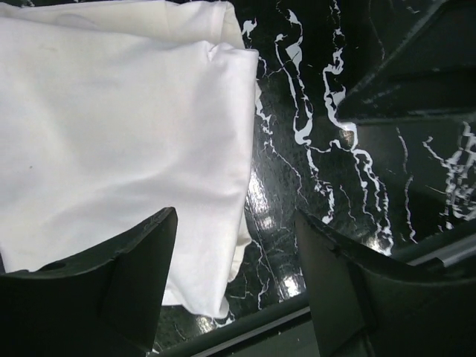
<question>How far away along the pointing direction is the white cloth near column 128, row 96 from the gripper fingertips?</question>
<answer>About 4.0 in</answer>
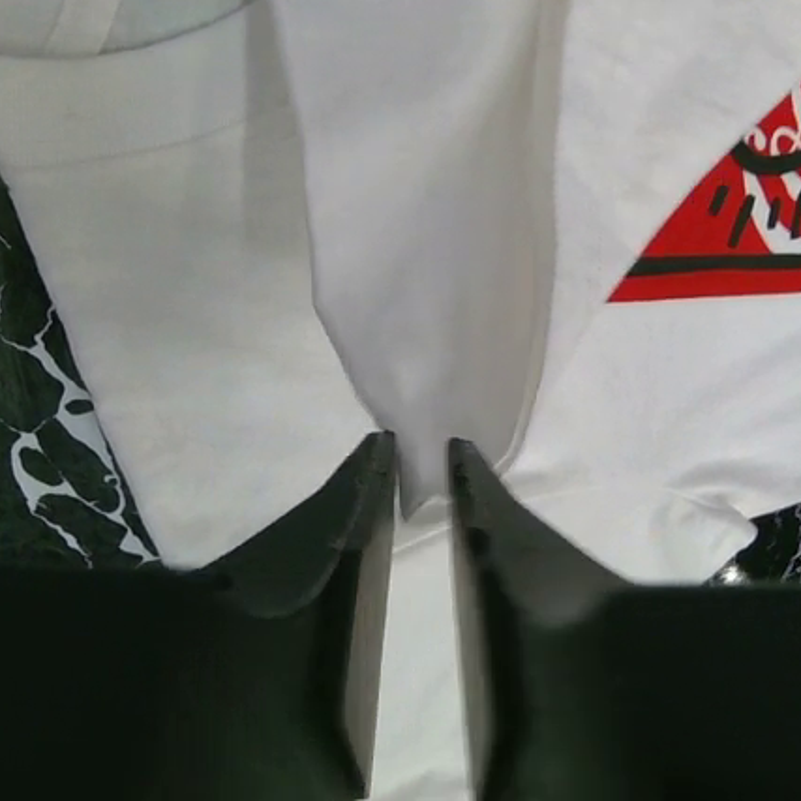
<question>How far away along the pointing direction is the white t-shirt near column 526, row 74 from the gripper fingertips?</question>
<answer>About 4.7 in</answer>
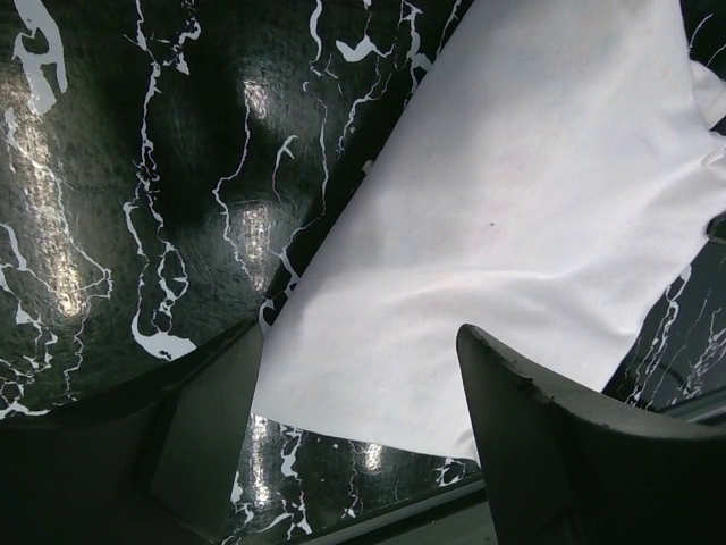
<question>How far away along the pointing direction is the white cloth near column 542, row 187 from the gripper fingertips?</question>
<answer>About 2.6 in</answer>
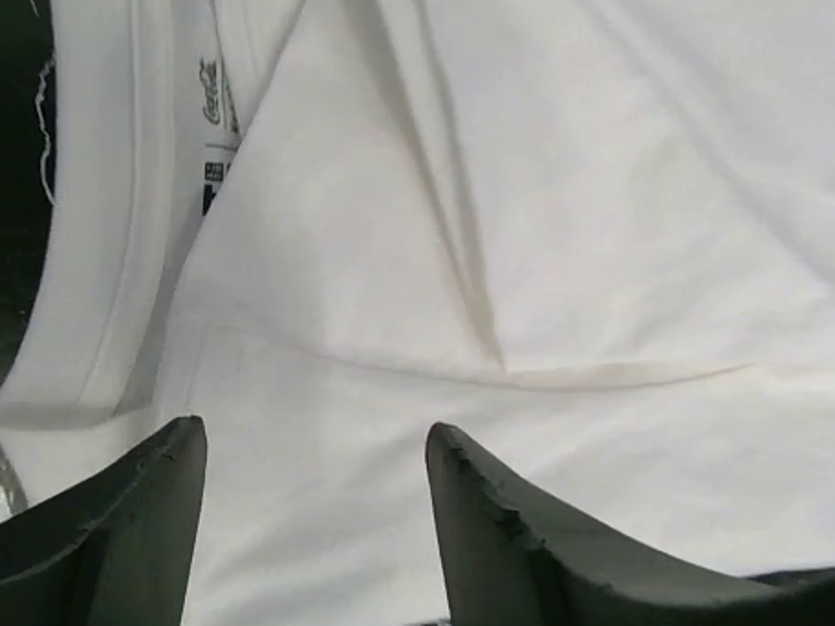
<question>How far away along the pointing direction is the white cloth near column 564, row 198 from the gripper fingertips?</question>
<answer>About 3.6 in</answer>
